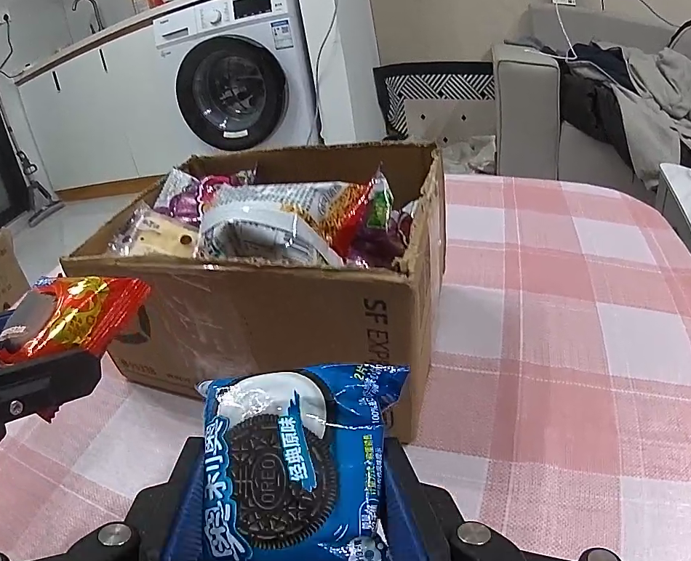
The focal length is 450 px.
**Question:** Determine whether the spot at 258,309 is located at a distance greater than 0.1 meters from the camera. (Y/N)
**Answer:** Y

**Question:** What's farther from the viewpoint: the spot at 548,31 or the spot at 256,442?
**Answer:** the spot at 548,31

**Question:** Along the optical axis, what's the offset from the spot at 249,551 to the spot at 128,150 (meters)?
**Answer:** 2.197 meters

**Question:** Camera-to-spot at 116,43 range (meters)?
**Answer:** 1.886 meters

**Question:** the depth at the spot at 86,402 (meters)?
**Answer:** 0.284 meters

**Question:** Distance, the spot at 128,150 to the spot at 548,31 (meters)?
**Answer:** 2.269 meters

